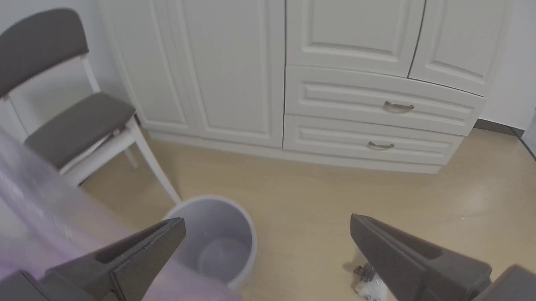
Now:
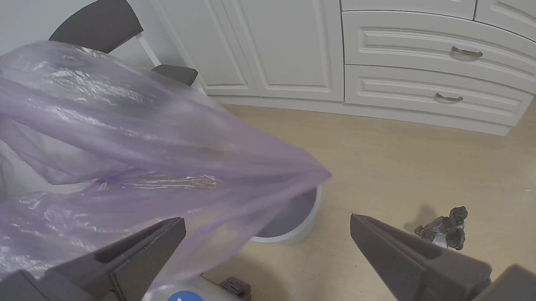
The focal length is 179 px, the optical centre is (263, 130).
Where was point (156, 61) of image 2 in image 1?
[96, 87]
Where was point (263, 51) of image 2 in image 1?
[206, 93]
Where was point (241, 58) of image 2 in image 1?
[184, 96]
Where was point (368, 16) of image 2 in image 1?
[309, 72]
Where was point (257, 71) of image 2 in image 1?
[199, 112]
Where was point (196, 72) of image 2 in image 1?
[134, 109]
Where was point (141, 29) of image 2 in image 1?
[86, 50]
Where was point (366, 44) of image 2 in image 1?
[306, 96]
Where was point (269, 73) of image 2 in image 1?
[210, 114]
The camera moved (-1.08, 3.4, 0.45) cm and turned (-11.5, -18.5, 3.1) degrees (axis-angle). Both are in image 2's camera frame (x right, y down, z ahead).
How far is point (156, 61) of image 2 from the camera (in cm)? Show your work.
Match in image 1: (96, 87)
Lens distortion: too large to triangulate
Depth by eye: about 66.1 cm
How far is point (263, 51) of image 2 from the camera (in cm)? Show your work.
Match in image 1: (206, 93)
Lens distortion: small
Without the rotation = (206, 93) rotated by (11.5, 18.5, -3.1) degrees = (261, 58)
Disparity in y = 58 - 51 = 7 px, too small to triangulate
Depth by eye: about 67.8 cm
